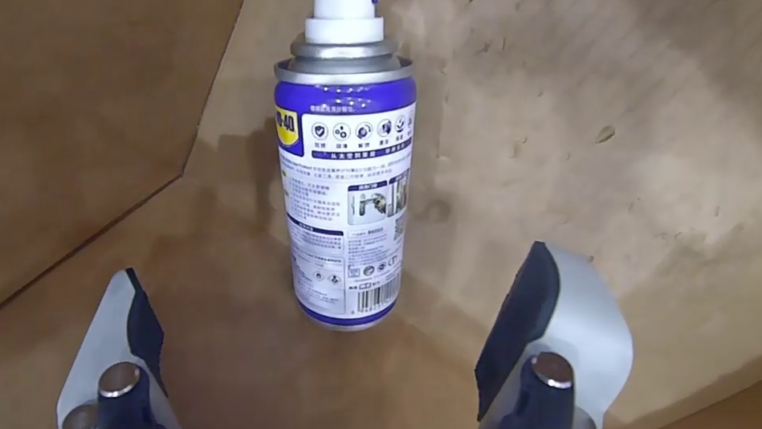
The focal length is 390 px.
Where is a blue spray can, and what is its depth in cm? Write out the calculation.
Location: (346, 161)
Edges: (279, 151), (412, 151)
Size in the image = 412 − 279 = 133 px
True size ≈ 4.1 cm
Distance from the camera = focal length × true size / size in the image = 390 × 4.1 / 133 = 12.0 cm
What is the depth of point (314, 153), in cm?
11.4
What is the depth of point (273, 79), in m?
0.156
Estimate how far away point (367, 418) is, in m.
0.143
